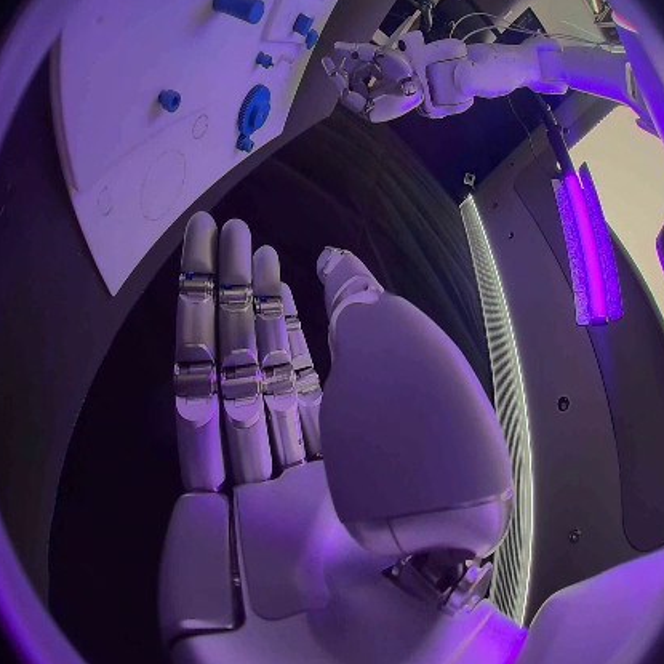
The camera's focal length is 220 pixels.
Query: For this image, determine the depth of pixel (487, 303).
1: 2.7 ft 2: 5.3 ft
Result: 2
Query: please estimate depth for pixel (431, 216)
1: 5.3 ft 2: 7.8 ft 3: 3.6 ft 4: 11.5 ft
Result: 1
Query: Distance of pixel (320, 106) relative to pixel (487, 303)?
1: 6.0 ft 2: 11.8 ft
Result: 1
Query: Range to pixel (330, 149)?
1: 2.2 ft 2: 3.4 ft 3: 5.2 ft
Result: 2
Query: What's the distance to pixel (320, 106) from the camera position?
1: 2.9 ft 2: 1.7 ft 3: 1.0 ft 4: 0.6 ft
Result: 2
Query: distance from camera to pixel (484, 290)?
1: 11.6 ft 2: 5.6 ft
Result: 2
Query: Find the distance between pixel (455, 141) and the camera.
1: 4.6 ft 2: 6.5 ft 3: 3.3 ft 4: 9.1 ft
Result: 2
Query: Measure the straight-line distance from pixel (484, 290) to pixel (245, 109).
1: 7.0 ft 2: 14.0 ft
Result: 1
